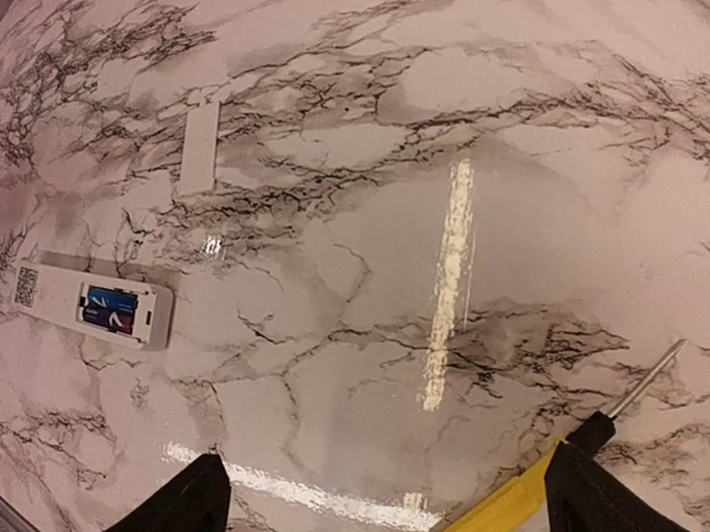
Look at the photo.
Q1. Which way should the gripper drift, left or right, to steer clear of the blue battery at (114, 300)?
A1. right

Q2. If the image is split into two equal columns numbered 0 and 1 from the right, which holds the screwdriver at (519, 498), column 1 or column 0?
A2. column 0

Q3. If the screwdriver at (519, 498) is dragged toward the blue battery at (114, 300), which side of the screwdriver at (519, 498) trails, left or right?
A3. right

Q4. Going from the top of the image toward the bottom, which do you get to later: the screwdriver at (519, 498) or the blue battery at (114, 300)?
A4. the screwdriver

